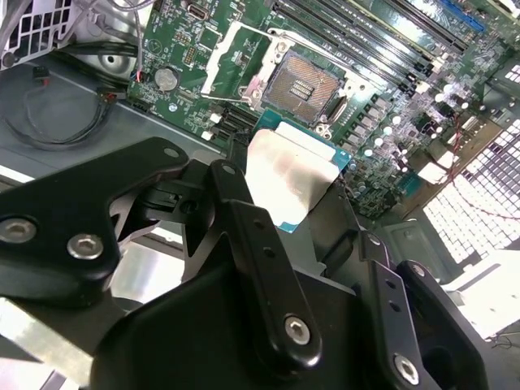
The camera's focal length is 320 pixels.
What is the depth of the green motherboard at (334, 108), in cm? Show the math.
Physical span ≈ 31.6 cm
Opposite edges: (144, 108), (478, 108)
Apparent span = 478 - 144 = 334 px
Depth = focal length · physical span / apparent span = 320 · 31.6 / 334 = 30.3 cm
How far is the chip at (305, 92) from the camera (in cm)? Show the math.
Physical span ≈ 5.6 cm
Opposite edges: (274, 74), (326, 104)
Apparent span = √((326 - 274)² + (104 - 74)²) = 60 px
Depth = focal length · physical span / apparent span = 320 · 5.6 / 60 = 29.9 cm
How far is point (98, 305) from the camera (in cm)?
6.4
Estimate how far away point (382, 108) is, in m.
0.30
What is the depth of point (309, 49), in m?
0.27
